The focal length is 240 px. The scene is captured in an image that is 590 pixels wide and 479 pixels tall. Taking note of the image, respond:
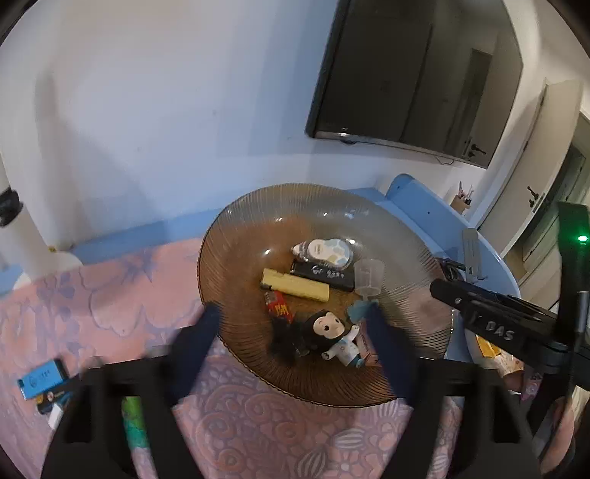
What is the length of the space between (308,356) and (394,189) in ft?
1.48

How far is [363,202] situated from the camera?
0.31 meters

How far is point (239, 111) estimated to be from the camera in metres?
0.27

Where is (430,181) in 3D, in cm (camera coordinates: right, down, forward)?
(48.8, -21.1, 73.0)

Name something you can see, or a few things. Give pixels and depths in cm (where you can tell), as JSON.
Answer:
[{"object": "black lighter", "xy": [322, 275], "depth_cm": 27.9}, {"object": "small clear cup", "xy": [368, 277]}, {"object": "yellow lighter", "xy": [295, 285], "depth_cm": 25.8}, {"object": "blue box", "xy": [42, 380]}, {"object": "ribbed brown glass plate", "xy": [255, 233]}, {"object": "white packet", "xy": [325, 251], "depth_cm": 29.9}]

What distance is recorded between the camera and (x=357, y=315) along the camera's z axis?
0.24 metres

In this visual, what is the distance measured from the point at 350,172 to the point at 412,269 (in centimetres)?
27.2

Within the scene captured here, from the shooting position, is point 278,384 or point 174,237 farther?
point 174,237

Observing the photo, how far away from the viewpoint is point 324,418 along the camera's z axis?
165 mm

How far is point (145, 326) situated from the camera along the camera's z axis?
18.8 cm

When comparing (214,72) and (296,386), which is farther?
(214,72)

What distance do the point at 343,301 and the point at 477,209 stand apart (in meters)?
2.40

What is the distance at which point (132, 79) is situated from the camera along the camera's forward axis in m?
0.16

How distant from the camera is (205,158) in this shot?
0.29m

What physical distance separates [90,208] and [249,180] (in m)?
0.25

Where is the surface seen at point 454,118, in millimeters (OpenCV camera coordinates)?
(331, -250, 354)

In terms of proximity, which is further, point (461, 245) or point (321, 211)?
point (461, 245)

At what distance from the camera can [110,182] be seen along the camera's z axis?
0.23 metres
